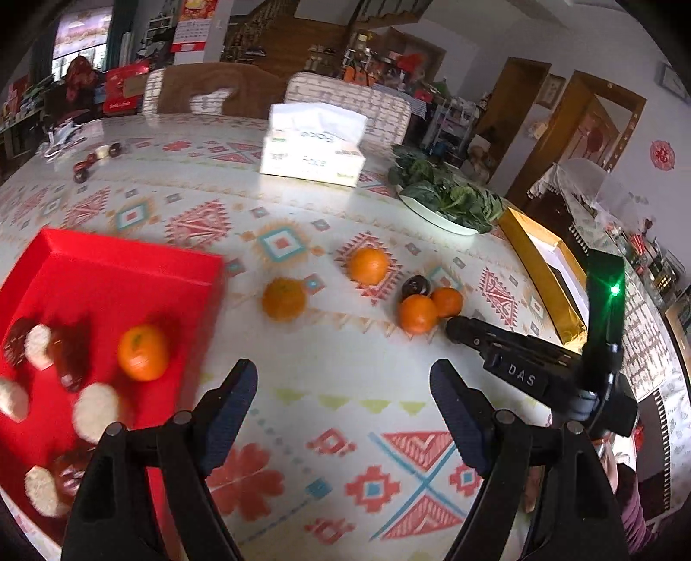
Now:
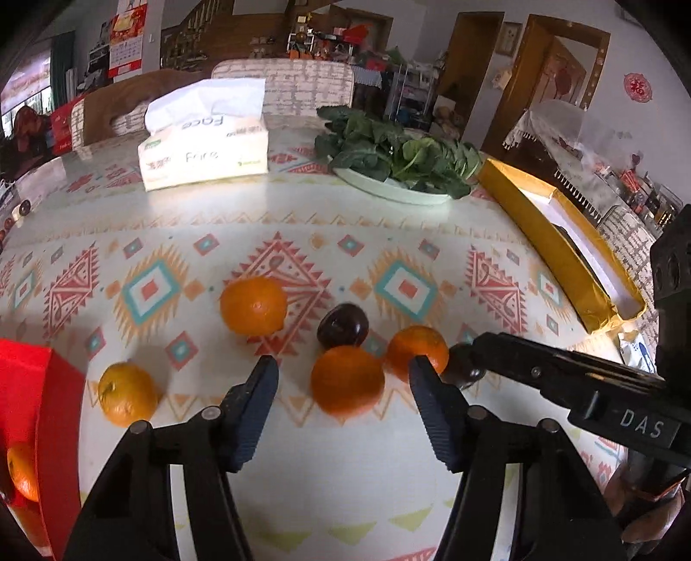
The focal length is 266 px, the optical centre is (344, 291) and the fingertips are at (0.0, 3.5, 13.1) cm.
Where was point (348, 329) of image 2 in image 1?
[419, 289]
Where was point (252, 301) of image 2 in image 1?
[371, 262]
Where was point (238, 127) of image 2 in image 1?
[343, 148]
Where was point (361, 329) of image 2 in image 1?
[426, 291]
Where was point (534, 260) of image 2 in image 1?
[528, 286]
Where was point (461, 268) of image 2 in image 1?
[477, 278]
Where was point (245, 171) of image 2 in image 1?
[340, 181]
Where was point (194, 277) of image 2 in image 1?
[317, 244]
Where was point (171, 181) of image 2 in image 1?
[284, 172]
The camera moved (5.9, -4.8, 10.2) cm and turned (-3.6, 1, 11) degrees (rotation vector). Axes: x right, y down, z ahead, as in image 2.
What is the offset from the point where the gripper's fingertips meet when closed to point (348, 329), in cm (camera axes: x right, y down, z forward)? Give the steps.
Same point in image 1: (419, 289)
Lens distortion: small
With the camera's turn undone = (419, 289) rotated by (3.6, -1, -11) degrees = (411, 259)
Parallax in y = 259 − 329 = -70 px
Pixels from centre = 259 − 291 = -32 px
Depth = (focal length × move down − pixels from centre × move ahead) / parallax = (266 × (-4.8) − (-32) × 10.2) / (-70) = (-1276.8 − (-326.4)) / (-70) = -950.4 / (-70) = 13.6 cm
Right of the camera = (x − centre x) × depth / focal length = (348 − 344) × 13.6 / 266 = 0.2 cm
Down from the camera = (y − centre y) × depth / focal length = (329 − 291) × 13.6 / 266 = 1.9 cm
Offset = (right, down, depth) − fingertips = (0.2, 1.9, 13.6) − (0.0, 3.5, 13.1) = (0.2, -1.6, 0.5) cm
Between the fingers? maybe
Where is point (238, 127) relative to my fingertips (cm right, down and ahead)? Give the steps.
Same point in image 1: (343, 148)
Lens distortion: too large to triangulate
Estimated depth ≈ 21.2 cm
Right of the camera ≈ -10.5 cm
Down from the camera ≈ -16.2 cm
Offset = (right, down, depth) − fingertips = (-10.5, -16.2, 21.2) − (0.0, 3.5, 13.1) = (-10.5, -19.7, 8.1) cm
Between the fingers? no
